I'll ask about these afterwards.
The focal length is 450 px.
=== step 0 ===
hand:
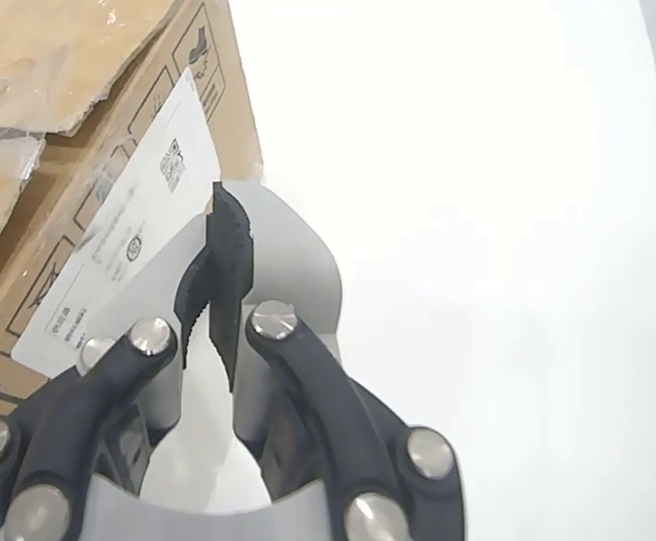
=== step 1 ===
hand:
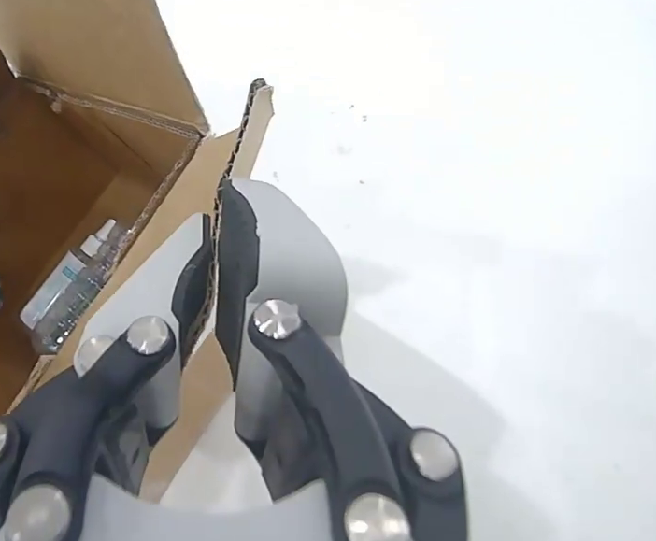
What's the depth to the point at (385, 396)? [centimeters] 30.2 centimetres
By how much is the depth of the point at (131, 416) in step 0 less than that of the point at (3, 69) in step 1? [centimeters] 25.3 centimetres
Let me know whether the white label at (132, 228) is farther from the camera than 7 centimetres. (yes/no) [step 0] yes
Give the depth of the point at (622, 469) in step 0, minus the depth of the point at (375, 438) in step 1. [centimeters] 17.2 centimetres
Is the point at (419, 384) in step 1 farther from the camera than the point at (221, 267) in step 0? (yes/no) yes
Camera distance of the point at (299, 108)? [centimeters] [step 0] 33.9 centimetres
